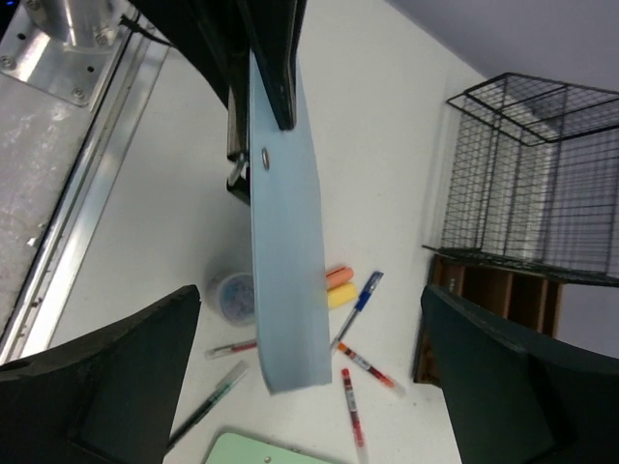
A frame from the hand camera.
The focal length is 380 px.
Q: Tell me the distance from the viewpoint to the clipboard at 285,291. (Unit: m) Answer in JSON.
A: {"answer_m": 0.113}
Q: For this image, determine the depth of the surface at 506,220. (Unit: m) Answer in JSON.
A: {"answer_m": 0.677}
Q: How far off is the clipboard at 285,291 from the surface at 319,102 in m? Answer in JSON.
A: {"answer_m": 0.449}
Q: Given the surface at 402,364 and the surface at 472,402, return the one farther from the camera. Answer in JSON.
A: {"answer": "surface at 402,364"}
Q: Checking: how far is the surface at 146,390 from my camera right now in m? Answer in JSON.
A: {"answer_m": 0.102}
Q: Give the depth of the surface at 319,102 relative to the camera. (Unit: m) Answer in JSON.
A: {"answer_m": 0.517}
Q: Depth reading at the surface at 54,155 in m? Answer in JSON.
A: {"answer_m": 0.374}
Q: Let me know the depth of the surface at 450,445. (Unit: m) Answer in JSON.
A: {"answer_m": 0.610}
